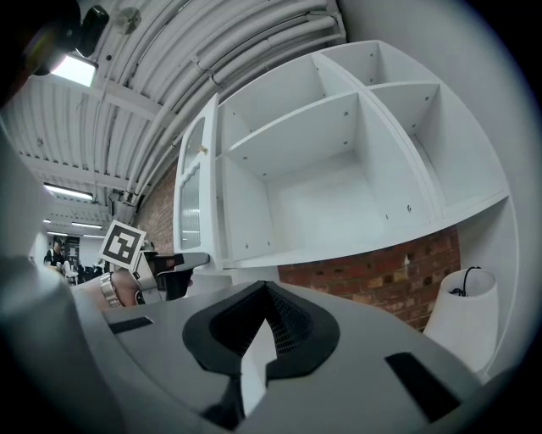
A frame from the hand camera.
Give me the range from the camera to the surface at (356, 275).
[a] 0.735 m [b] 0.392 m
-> [b]
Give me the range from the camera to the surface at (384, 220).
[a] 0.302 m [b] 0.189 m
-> [a]
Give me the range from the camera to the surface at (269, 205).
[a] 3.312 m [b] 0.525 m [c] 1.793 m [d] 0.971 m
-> [b]
